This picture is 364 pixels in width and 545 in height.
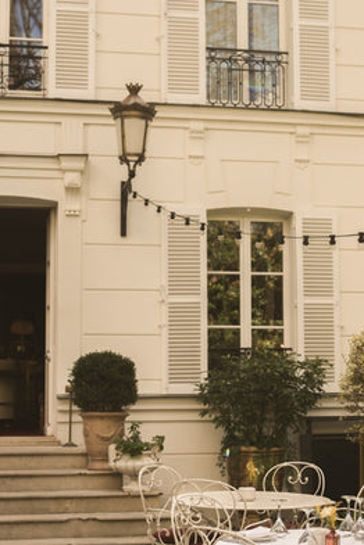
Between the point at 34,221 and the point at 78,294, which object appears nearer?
the point at 78,294

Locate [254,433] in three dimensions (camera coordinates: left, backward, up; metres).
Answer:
(-0.68, -8.80, -1.50)

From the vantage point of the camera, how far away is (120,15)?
9848 millimetres

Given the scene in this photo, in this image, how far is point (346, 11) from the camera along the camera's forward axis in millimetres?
10235

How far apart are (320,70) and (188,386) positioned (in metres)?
3.60

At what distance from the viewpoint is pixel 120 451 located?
8.44 meters

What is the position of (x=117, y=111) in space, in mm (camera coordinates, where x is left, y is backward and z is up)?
(588, -8900, 1476)

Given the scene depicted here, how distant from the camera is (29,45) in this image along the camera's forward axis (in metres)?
9.87

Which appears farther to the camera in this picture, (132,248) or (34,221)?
(34,221)

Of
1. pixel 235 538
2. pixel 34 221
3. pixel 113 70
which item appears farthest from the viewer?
pixel 34 221

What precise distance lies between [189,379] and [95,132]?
262 cm

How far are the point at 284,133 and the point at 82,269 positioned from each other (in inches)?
98.5

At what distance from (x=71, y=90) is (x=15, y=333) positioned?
5432 mm

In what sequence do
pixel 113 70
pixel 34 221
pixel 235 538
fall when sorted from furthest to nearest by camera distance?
1. pixel 34 221
2. pixel 113 70
3. pixel 235 538

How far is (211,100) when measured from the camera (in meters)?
9.98

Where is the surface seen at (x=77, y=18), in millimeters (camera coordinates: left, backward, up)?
(1040, -9749, 2536)

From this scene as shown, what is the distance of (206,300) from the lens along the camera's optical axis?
9.62m

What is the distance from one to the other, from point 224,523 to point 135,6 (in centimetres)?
539

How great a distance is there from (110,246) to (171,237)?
0.61 meters

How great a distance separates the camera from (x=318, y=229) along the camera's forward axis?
980 centimetres

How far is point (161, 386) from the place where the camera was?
367 inches

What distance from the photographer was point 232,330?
31.9 feet
